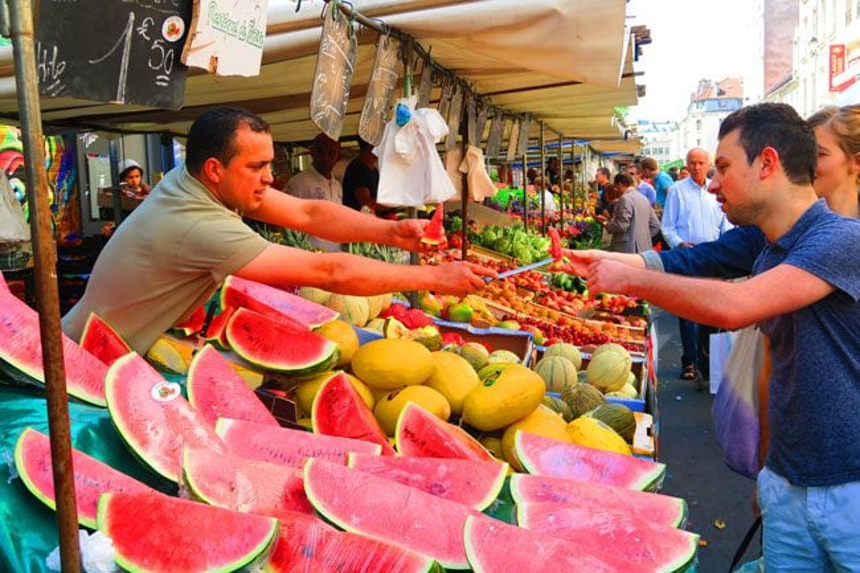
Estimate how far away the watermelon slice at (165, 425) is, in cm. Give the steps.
Endpoints: (106, 374), (182, 475)
Actual size ≈ 31.0 cm
Size in the image = √((182 - 106)² + (475 - 374)²) = 126 px
Focal length ≈ 690 px
Depth = focal length × actual size / size in the image = 690 × 31.0 / 126 = 169.8 cm
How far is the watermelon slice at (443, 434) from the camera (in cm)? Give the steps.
Endpoints: (396, 452), (496, 459)
Actual size ≈ 31.2 cm
Size in the image = √((496 - 396)² + (459 - 452)²) = 100 px
Depth = focal length × actual size / size in the image = 690 × 31.2 / 100 = 215.3 cm
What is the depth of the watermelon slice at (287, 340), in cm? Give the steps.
Endpoints: (226, 325), (335, 359)
Actual size ≈ 39.8 cm
Size in the image = √((335 - 226)² + (359 - 325)²) = 114 px
Depth = focal length × actual size / size in the image = 690 × 39.8 / 114 = 240.9 cm
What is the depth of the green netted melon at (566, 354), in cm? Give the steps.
Endpoints: (545, 348), (581, 362)
Actual size ≈ 24.8 cm
Size in the image = √((581 - 545)² + (362 - 348)²) = 39 px
Depth = focal length × actual size / size in the image = 690 × 24.8 / 39 = 438.8 cm
